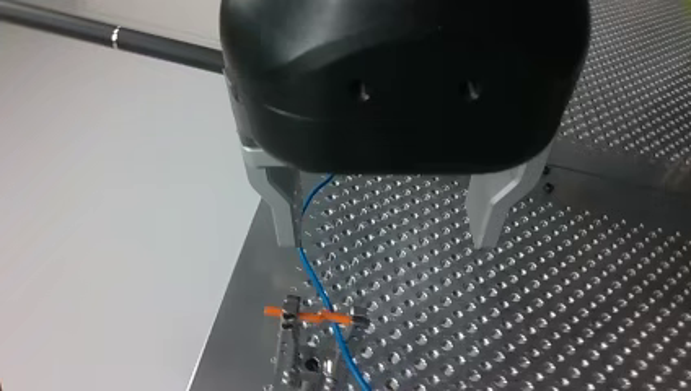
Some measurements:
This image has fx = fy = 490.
[INFO] the spot at (149, 349) distance to camera: 348 mm
[INFO] 3D dist the spot at (41, 191) to the spot at (577, 219): 512 mm
[INFO] the spot at (41, 191) camera range: 437 mm
[INFO] Euclidean the spot at (136, 201)–the spot at (248, 230): 106 mm
[INFO] the spot at (248, 230) camera range: 442 mm
